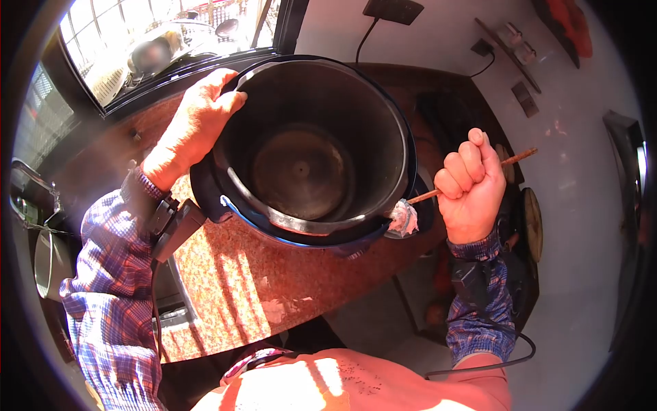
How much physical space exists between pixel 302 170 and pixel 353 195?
0.354 ft

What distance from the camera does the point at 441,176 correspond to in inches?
8.23

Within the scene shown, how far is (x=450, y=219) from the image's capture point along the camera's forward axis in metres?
0.214

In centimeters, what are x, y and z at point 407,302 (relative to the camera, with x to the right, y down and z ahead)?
(53.8, 75.4, 128.9)

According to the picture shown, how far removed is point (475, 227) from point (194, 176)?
31.2cm

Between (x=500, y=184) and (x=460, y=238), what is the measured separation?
79 mm

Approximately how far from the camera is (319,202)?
1.195ft

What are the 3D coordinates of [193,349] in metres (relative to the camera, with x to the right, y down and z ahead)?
(-0.309, 0.342, 0.296)

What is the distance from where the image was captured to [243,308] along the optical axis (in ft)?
1.191

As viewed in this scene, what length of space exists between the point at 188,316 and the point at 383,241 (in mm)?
495

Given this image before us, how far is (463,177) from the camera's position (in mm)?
194

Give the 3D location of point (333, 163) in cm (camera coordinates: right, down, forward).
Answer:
(0.2, -6.2, 39.2)

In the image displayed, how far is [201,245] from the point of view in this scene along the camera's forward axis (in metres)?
0.371

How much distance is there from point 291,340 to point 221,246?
1.486 feet

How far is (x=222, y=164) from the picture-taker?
18.7 centimetres

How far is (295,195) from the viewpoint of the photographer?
0.350 m

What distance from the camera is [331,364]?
0.229 metres
